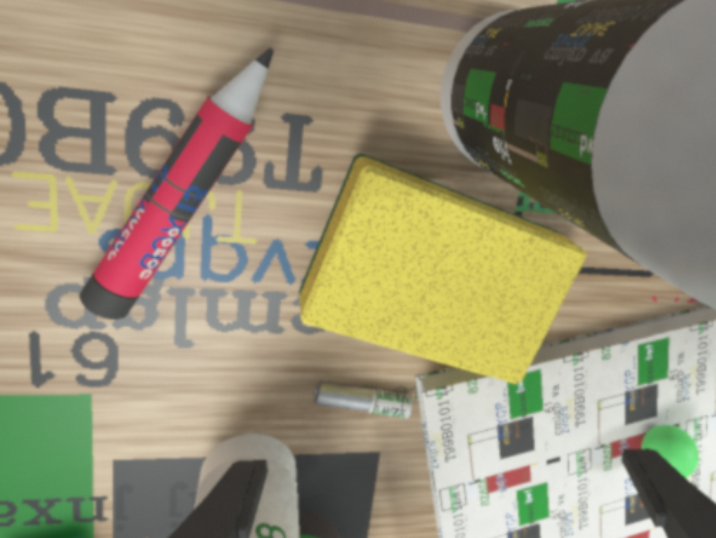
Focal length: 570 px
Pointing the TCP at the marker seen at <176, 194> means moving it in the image up.
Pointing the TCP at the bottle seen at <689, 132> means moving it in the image up.
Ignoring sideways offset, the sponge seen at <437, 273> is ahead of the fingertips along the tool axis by 9 cm.
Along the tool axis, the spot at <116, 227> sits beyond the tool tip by 9 cm.
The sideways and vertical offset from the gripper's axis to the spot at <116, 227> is 12 cm to the left and 3 cm up.
